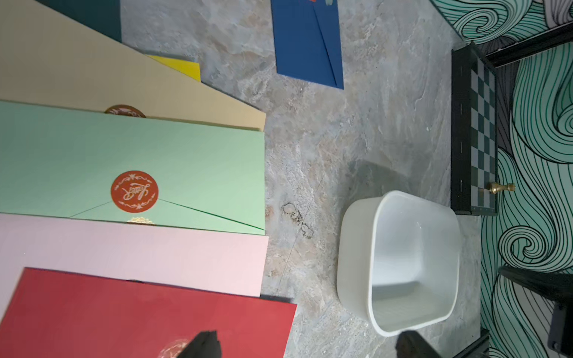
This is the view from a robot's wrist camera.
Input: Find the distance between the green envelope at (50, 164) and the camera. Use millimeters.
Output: Roughly 182 mm from the viewpoint.
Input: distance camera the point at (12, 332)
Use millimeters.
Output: I'd estimate 167 mm.
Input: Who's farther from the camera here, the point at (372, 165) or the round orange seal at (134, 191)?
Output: It's the point at (372, 165).
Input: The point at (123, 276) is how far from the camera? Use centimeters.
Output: 19.9 cm.
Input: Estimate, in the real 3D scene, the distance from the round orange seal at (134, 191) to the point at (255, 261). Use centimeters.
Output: About 12.2 cm.
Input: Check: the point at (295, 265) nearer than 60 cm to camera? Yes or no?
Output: yes
